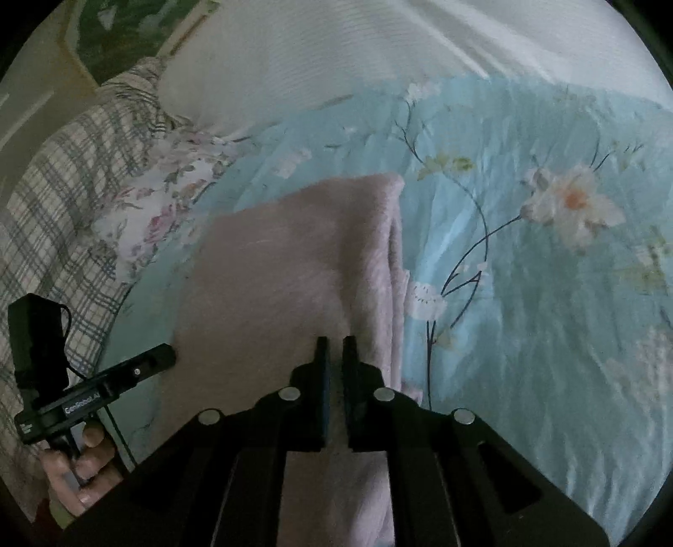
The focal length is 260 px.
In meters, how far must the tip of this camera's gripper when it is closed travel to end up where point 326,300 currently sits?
0.029

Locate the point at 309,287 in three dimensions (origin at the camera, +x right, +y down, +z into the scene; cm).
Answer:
(-1.6, 0.5, 15.3)

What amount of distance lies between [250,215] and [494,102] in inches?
13.39

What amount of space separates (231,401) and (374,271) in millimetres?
110

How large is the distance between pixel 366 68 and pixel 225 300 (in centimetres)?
42.0

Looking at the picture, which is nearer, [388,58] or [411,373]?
[411,373]

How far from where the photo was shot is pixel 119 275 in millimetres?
444

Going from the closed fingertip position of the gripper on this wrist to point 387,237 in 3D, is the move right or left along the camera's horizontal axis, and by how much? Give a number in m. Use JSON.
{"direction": "right", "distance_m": 0.030}

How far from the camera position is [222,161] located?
535 mm

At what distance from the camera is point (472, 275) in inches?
6.63

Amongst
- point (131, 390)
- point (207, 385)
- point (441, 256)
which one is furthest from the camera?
point (131, 390)

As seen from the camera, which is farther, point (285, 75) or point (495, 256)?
point (285, 75)

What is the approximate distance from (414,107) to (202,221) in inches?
14.79

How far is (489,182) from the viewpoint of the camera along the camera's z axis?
200 mm

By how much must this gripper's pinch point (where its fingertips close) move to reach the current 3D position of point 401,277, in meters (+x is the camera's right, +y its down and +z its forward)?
(0.039, -0.038, 0.030)

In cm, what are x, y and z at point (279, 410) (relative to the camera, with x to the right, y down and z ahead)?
(-1.7, 4.0, 7.0)

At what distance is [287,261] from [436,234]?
0.398ft

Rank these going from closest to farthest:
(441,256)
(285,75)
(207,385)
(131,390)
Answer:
(207,385), (441,256), (131,390), (285,75)

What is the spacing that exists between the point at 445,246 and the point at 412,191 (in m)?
0.076

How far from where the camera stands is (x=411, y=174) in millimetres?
249

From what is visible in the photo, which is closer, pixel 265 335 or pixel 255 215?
pixel 265 335

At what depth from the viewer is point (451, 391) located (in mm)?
133

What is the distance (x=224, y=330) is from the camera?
0.153 metres

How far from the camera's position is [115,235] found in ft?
1.423

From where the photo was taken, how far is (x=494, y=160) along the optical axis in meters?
0.207

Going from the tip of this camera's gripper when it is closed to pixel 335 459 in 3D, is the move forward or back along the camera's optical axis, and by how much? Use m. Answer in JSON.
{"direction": "back", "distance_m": 0.037}

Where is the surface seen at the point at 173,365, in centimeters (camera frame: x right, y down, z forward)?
(-11.3, 6.0, 14.7)
